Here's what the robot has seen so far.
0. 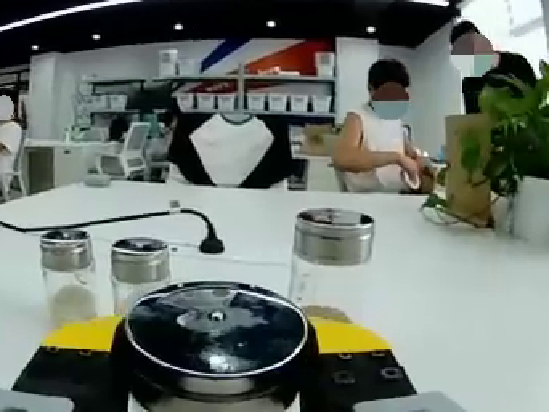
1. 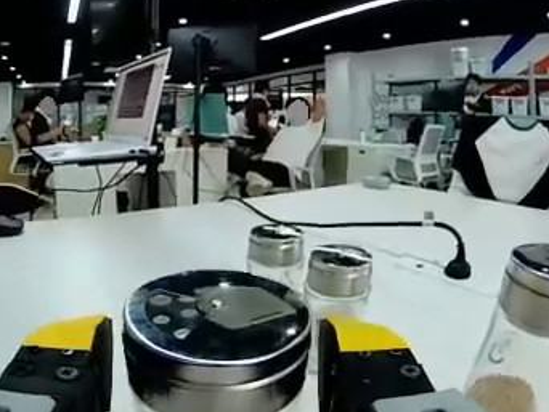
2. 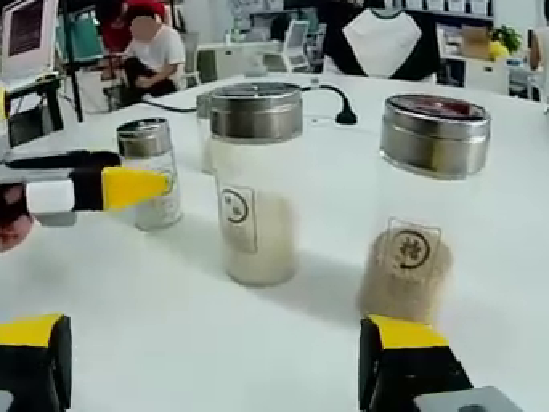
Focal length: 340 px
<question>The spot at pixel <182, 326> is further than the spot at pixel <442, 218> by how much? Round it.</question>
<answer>5 centimetres</answer>
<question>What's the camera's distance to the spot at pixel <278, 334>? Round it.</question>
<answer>18 centimetres</answer>
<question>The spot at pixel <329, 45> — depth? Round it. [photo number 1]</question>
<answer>539 centimetres</answer>
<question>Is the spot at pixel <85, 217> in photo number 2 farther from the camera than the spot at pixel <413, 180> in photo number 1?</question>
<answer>no</answer>
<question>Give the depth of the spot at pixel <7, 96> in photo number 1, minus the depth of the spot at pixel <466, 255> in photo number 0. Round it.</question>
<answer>344 centimetres</answer>
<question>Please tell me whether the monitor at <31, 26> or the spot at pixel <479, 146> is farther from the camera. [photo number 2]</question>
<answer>the monitor at <31, 26></answer>
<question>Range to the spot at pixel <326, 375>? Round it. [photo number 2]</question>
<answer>16 centimetres</answer>
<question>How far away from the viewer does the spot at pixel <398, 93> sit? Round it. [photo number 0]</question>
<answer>148 centimetres</answer>
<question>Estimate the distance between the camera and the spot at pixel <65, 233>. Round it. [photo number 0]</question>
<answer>24 centimetres</answer>
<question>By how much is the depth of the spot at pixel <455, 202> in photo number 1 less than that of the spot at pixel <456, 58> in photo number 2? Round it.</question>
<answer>158 centimetres</answer>
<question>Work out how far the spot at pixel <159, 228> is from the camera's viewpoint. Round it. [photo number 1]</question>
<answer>55 centimetres</answer>
